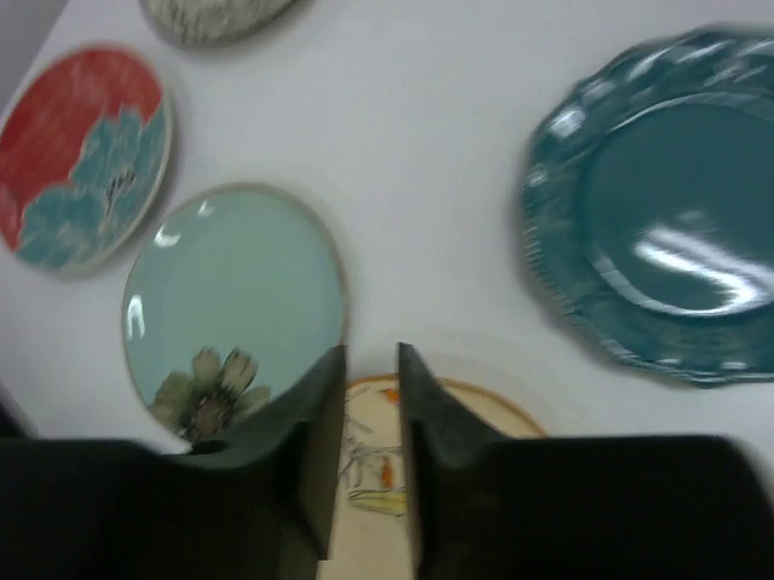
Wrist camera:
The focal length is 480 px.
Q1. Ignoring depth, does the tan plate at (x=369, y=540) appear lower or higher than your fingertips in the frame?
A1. In the frame, the tan plate at (x=369, y=540) appears lower than the fingertips.

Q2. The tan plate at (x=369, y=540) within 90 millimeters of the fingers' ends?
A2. No.

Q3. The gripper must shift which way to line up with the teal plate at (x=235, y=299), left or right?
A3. Pretty sure it's left.

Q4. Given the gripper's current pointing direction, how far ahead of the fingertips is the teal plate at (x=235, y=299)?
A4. That'd be 145 millimeters.

